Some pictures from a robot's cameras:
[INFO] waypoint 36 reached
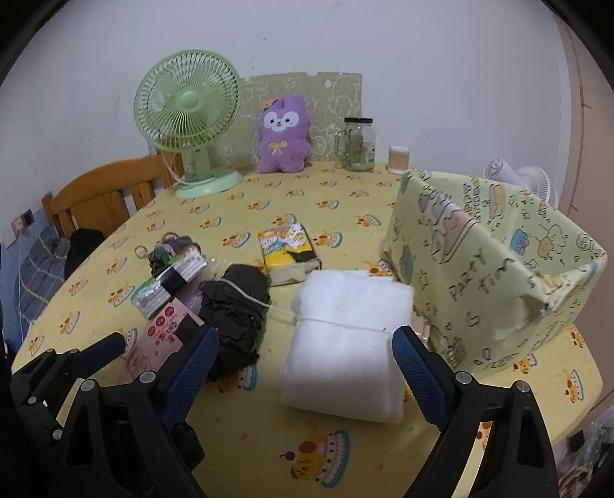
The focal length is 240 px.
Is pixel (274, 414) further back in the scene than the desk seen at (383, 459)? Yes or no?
Yes.
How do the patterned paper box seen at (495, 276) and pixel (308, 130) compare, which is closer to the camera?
The patterned paper box seen at (495, 276).
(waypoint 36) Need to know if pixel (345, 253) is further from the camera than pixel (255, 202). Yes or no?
No.
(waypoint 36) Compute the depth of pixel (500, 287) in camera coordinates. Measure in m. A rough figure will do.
0.08 m.
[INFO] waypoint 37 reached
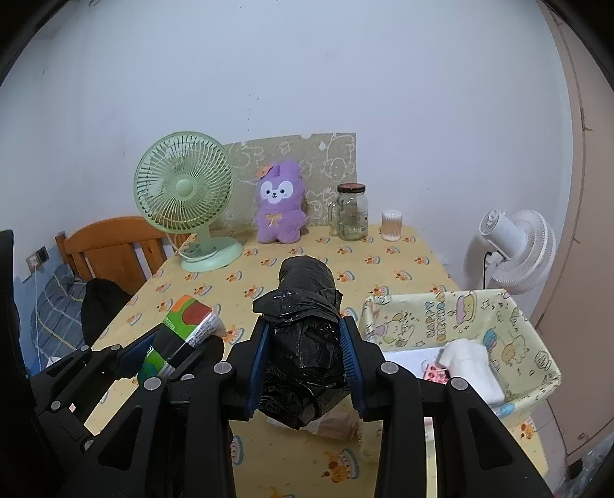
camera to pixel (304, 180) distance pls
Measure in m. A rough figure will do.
0.66 m.
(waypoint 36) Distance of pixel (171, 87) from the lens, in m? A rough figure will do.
0.29 m.
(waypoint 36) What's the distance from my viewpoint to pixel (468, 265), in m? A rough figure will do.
0.11 m.
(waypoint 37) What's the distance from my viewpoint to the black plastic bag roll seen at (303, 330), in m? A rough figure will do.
0.11 m.
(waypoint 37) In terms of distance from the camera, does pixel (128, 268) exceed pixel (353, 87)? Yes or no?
Yes.
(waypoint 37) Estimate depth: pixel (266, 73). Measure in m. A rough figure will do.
0.50 m.
